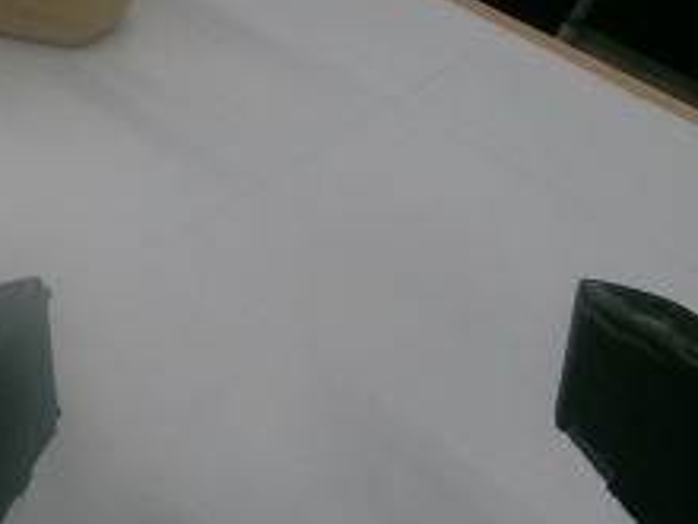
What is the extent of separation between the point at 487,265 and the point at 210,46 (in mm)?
141

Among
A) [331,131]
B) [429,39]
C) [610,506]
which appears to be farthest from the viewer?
[429,39]

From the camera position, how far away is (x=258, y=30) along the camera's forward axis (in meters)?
0.301

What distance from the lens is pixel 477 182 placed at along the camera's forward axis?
26.1 cm

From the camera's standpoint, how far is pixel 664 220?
28.9 cm

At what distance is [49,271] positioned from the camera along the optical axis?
6.18 inches

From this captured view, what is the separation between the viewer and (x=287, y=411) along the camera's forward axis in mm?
152

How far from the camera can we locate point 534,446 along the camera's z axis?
171 millimetres

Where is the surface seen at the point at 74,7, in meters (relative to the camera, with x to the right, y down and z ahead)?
(-0.093, -0.086, 0.227)

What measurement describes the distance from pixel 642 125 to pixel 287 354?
0.263 metres

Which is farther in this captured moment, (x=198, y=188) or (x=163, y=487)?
(x=198, y=188)

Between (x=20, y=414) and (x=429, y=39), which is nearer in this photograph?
(x=20, y=414)

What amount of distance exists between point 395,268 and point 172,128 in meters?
0.085

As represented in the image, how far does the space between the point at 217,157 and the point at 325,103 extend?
0.219 ft

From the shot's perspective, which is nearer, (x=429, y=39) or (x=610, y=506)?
(x=610, y=506)

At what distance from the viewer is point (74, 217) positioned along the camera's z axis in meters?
0.175

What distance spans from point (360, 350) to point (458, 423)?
2.9 cm

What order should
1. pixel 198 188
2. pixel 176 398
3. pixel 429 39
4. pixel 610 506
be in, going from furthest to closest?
pixel 429 39 → pixel 198 188 → pixel 610 506 → pixel 176 398

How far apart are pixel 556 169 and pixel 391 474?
0.180m

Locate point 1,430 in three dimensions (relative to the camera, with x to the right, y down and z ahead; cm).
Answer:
(-4.0, 1.9, 7.4)

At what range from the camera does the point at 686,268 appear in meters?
0.266

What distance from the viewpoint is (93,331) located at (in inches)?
5.87

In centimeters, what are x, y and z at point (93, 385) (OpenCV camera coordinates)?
(-5.4, 2.6, 13.8)
